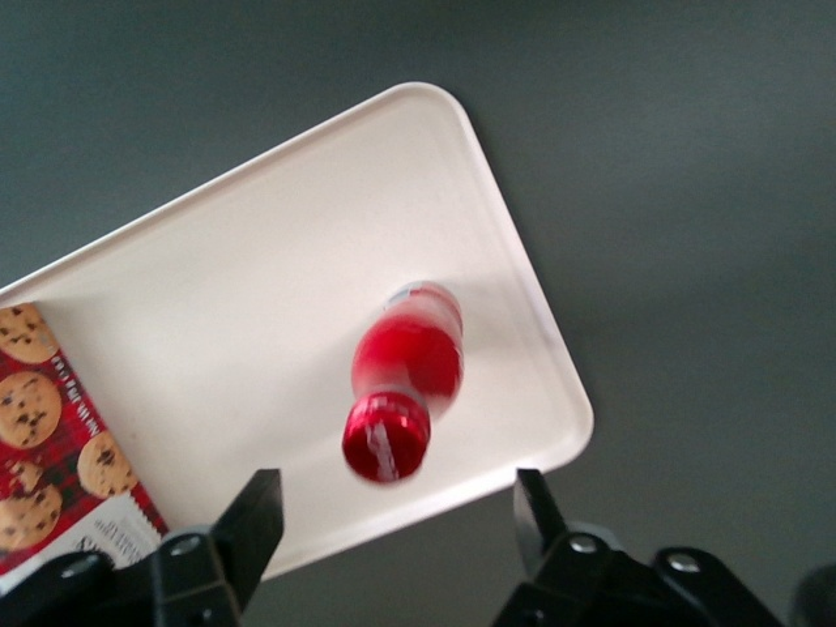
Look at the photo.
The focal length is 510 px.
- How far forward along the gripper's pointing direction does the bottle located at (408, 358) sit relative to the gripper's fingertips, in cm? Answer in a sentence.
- To be level with the bottle located at (408, 358), the gripper must still advance 5.1cm.
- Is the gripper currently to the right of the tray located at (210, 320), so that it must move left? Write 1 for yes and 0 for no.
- 1
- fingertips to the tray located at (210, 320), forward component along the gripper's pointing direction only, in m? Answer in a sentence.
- Along the gripper's pointing direction, the tray located at (210, 320) lies ahead of the fingertips by 0.184m.
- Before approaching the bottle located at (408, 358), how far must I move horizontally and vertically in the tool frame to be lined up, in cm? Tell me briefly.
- Move the gripper 0.3cm right and 2.9cm up.
